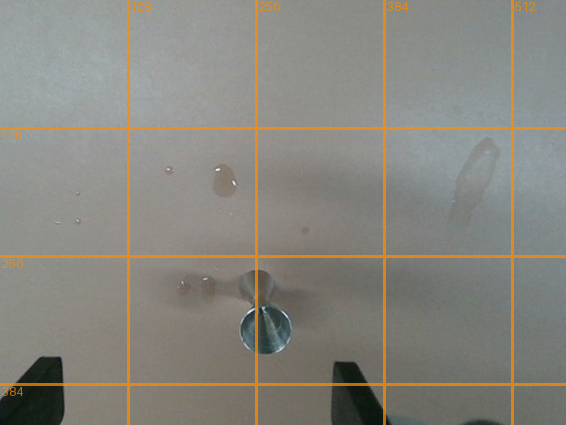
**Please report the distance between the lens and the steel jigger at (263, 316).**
43.6 centimeters

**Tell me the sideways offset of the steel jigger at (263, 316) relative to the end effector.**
4.5 centimeters to the right

